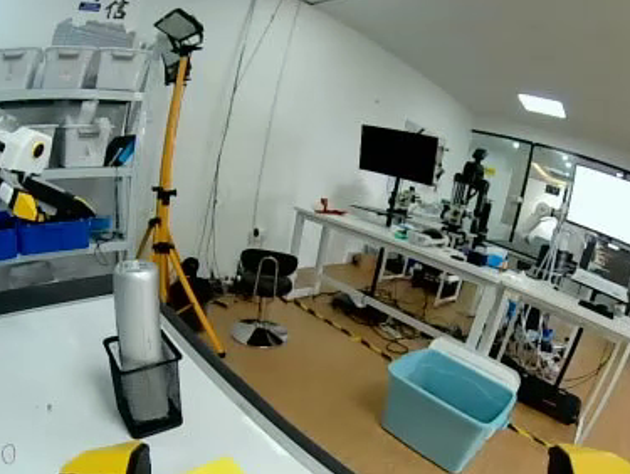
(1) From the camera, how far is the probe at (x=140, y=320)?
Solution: It's roughly 32 centimeters from the lens.
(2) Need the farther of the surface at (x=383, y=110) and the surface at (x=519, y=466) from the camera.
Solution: The farther one is the surface at (x=383, y=110).
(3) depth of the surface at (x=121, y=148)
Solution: The camera is 174 centimeters from the surface at (x=121, y=148).
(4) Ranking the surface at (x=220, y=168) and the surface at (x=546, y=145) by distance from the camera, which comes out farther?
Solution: The surface at (x=546, y=145), it's more distant.
